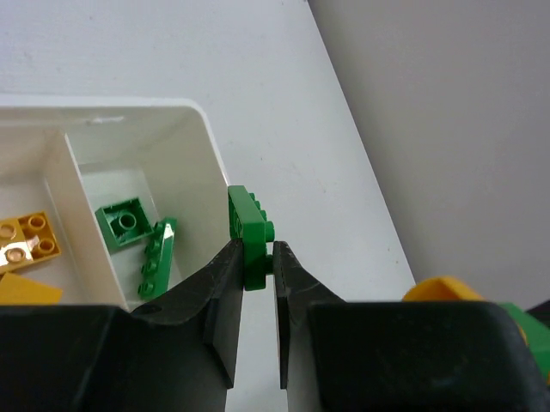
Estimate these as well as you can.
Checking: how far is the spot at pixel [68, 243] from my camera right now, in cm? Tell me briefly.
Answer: The spot at pixel [68, 243] sits about 23.7 cm away.
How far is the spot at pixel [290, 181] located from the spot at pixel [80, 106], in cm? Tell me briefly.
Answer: Roughly 29.0 cm in a straight line.
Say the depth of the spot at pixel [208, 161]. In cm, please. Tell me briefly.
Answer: 24.7 cm, roughly.
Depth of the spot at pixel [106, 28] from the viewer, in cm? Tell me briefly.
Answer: The camera is 31.5 cm from the spot at pixel [106, 28].
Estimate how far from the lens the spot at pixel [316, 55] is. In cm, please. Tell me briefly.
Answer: It's roughly 59.4 cm from the lens.
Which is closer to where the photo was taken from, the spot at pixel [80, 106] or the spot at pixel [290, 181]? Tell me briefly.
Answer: That's the spot at pixel [80, 106].
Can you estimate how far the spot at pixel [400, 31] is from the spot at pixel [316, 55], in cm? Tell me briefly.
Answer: 15.2 cm
